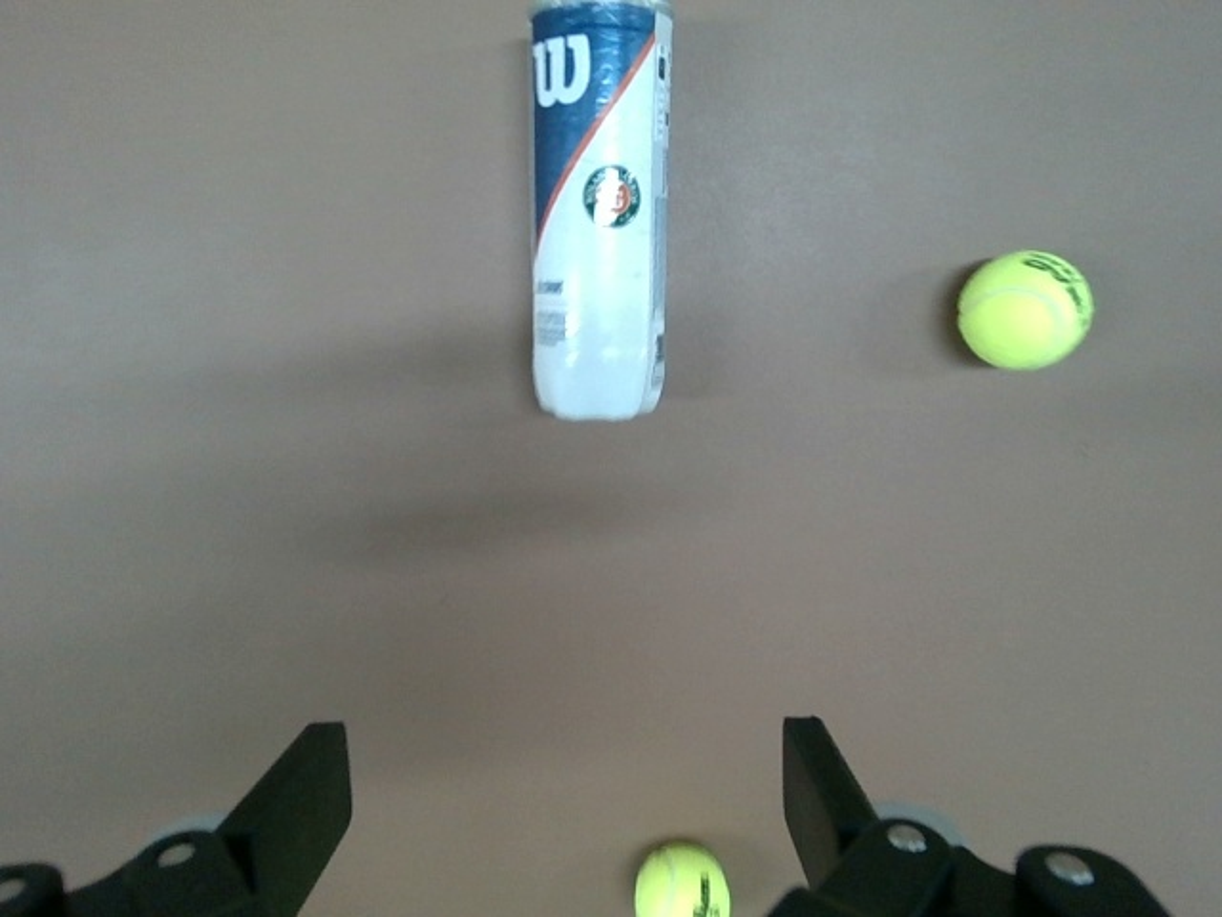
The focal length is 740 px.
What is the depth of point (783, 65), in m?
0.418
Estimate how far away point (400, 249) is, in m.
0.443
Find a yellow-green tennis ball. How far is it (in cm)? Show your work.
Pixel: (1024, 306)
Edges: (998, 258), (1051, 364)
Apparent size = √((1051 − 998)² + (364 − 258)²) = 119 px
Actual size ≈ 6.7 cm
Depth = focal length × actual size ÷ apparent size = 740 × 6.7 ÷ 119 = 41.7 cm
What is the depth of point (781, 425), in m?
0.472
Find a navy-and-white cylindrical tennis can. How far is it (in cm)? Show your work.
Pixel: (600, 52)
Edges: (535, 210), (665, 210)
Apparent size = 665 − 535 = 130 px
Actual size ≈ 6.8 cm
Depth = focal length × actual size ÷ apparent size = 740 × 6.8 ÷ 130 = 38.7 cm
